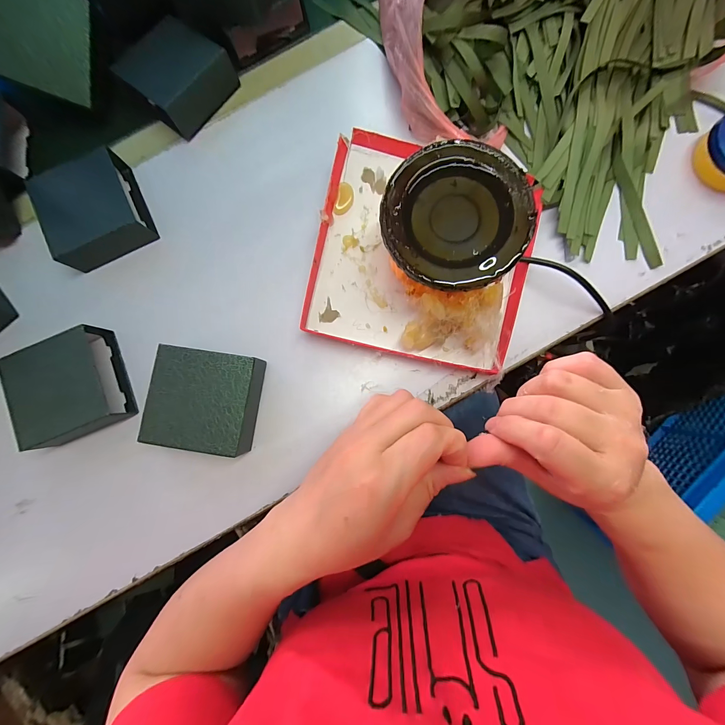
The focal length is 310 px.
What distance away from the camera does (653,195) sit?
318mm

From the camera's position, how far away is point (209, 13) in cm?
32.2

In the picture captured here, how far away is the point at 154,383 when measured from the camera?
0.286 m

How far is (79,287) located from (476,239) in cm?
40.7

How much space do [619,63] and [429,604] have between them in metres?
0.524

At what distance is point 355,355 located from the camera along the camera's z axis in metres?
0.313

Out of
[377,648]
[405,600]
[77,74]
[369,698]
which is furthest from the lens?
[77,74]

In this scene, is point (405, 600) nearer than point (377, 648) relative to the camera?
No

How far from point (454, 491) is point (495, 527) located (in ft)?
0.191

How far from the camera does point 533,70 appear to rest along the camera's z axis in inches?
12.63

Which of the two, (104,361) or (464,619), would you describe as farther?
(104,361)

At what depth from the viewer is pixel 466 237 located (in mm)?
248

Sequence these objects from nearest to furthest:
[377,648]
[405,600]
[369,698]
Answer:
[369,698] < [377,648] < [405,600]

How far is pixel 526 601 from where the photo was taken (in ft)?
0.713

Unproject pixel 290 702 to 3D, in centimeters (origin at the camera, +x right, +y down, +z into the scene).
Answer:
(-4.0, 19.0, 17.5)

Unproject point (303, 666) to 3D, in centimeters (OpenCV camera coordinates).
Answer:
(-3.5, 18.3, 18.8)

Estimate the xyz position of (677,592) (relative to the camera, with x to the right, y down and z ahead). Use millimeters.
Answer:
(228, 166, 226)

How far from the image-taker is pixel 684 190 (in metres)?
0.317

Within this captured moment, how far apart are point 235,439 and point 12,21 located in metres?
0.454

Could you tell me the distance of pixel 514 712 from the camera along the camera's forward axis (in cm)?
15.6

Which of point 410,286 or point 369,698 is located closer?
point 369,698

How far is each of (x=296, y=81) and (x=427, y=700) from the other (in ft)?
1.776

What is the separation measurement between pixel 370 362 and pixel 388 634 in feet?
0.683
